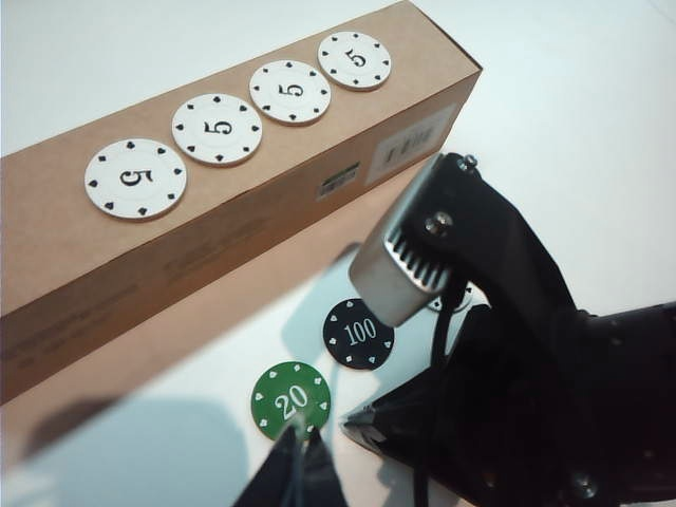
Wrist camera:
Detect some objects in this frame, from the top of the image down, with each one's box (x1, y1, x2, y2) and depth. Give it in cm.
1. brown cardboard box: [1, 2, 481, 402]; 17.6 cm
2. white poker chip: [318, 32, 392, 91]; 24.5 cm
3. white poker chip: [249, 60, 331, 125]; 22.8 cm
4. white poker chip: [172, 94, 262, 166]; 21.2 cm
5. white poker chip: [84, 138, 187, 220]; 19.4 cm
6. black poker chip: [323, 299, 394, 370]; 25.3 cm
7. green poker chip: [250, 361, 331, 439]; 23.6 cm

